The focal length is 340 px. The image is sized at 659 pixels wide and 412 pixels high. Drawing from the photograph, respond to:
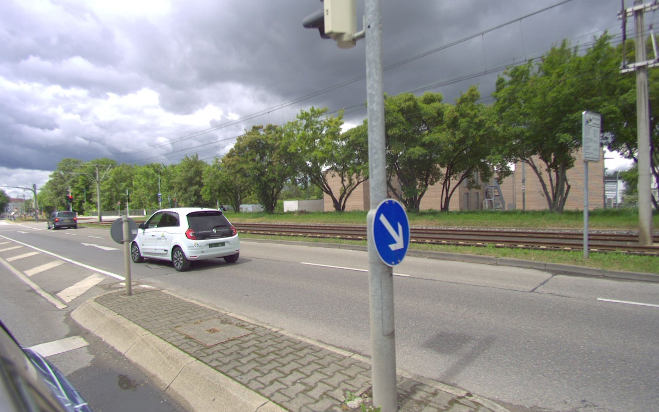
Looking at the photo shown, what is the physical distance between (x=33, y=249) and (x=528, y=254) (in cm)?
1860

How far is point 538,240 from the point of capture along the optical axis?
12.0 metres

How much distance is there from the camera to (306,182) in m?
32.9

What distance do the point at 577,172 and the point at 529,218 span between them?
1847cm

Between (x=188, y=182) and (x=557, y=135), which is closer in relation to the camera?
(x=557, y=135)

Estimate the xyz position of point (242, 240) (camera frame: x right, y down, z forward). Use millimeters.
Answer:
(-1982, 847, 8258)

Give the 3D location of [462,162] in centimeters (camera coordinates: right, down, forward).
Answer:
(976, -288, 2414)

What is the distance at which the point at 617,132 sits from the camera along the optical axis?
18.9 meters

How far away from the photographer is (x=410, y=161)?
70.9ft

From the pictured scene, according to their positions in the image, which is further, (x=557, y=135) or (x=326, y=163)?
(x=326, y=163)

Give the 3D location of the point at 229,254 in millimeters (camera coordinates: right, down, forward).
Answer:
(-2211, 1127, 7962)

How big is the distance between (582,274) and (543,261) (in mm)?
773

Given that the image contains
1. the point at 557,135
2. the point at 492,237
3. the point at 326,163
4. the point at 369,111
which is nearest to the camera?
the point at 369,111

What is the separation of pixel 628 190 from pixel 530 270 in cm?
6819

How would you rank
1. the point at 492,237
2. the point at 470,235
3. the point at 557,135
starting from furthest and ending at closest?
the point at 557,135, the point at 470,235, the point at 492,237

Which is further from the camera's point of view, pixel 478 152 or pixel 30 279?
pixel 478 152

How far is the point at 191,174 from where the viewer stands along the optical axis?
55019 millimetres

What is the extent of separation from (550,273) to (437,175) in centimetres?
2022

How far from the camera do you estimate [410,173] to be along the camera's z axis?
26334mm

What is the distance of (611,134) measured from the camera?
16026mm

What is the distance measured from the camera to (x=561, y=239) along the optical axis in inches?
475

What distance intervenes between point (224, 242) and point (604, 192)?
33944mm

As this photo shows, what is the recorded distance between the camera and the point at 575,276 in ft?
21.5
